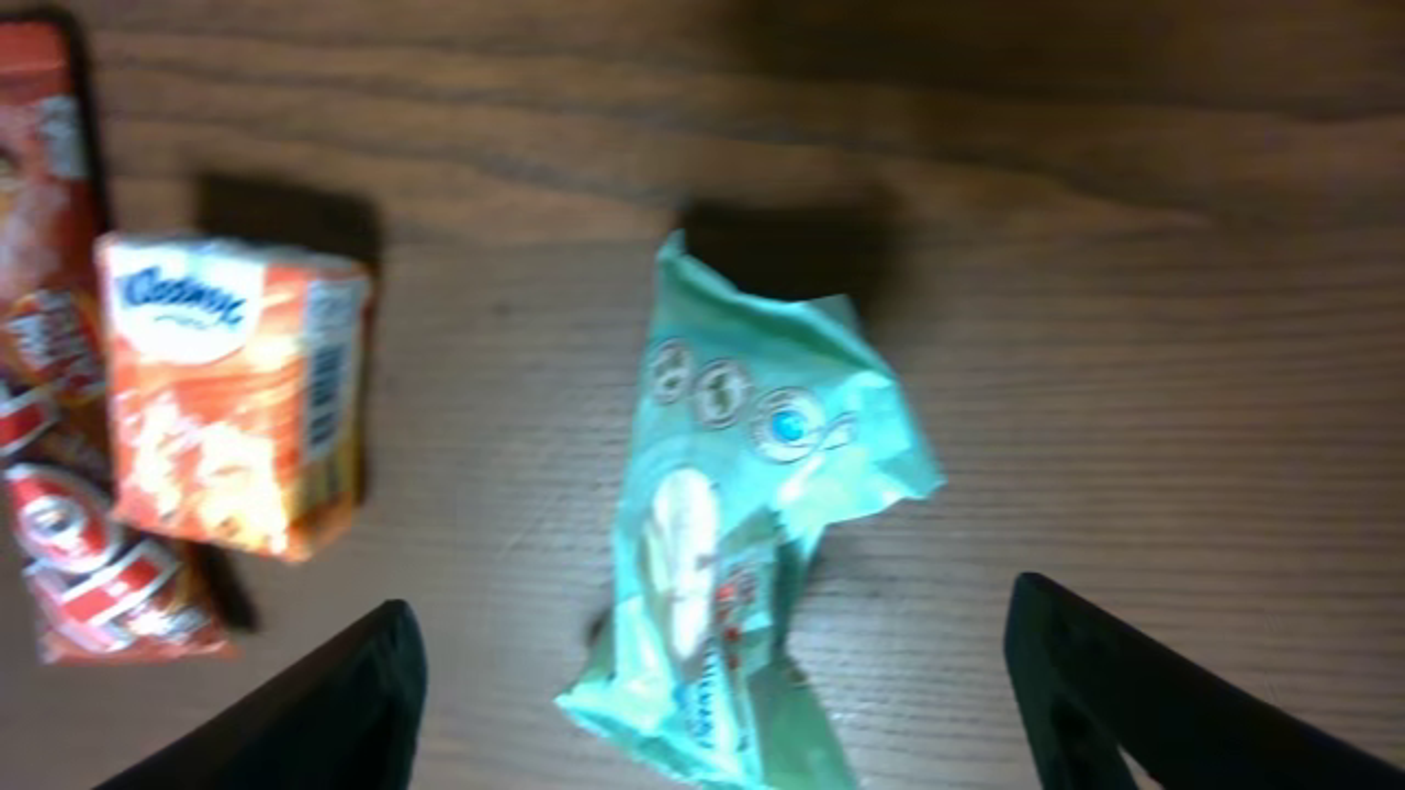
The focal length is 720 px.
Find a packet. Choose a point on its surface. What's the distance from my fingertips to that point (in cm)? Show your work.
Where the fingertips would meet: at (694, 653), depth ≈ 9.5 cm
Packet: at (235, 314), depth ≈ 15.7 cm
Ahead = object depth - fingertip depth = 15.7 - 9.5 = 6.2 cm
Right of the fingertips ≈ -10.2 cm
Down from the fingertips ≈ -5.2 cm
Straight-line distance = √(ahead² + right² + down²) = √(6.2² + (-10.2)² + (-5.2)²) = 13.0 cm
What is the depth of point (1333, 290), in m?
0.15
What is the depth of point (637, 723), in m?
0.16
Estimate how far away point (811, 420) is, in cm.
13.2
